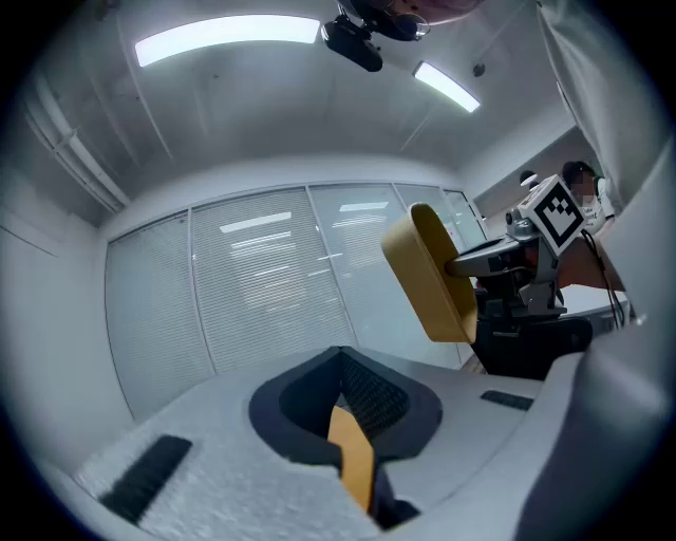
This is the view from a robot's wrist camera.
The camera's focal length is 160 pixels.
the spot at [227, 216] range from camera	114 cm
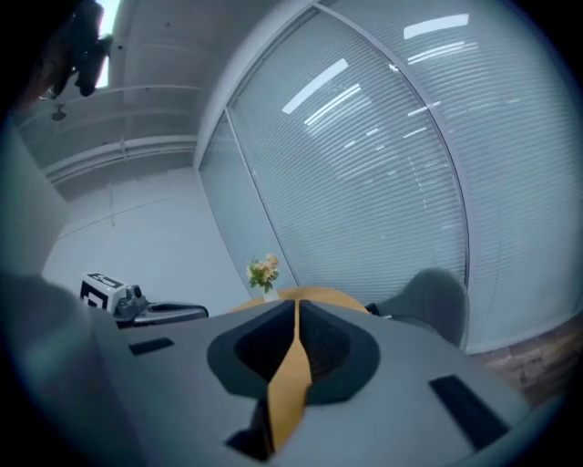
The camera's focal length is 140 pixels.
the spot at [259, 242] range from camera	121 cm
